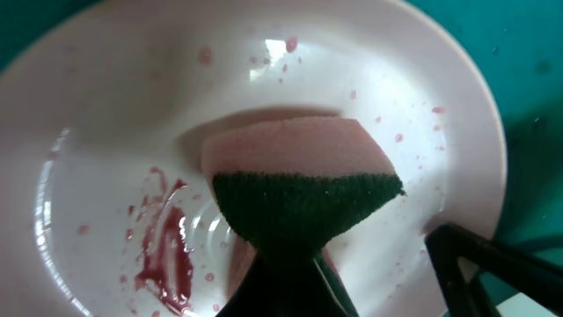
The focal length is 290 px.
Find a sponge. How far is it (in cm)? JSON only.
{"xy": [300, 173], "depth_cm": 7.9}
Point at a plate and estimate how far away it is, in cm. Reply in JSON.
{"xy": [157, 73], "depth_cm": 8.2}
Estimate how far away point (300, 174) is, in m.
0.079
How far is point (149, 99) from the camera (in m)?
0.085
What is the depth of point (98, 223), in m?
0.099
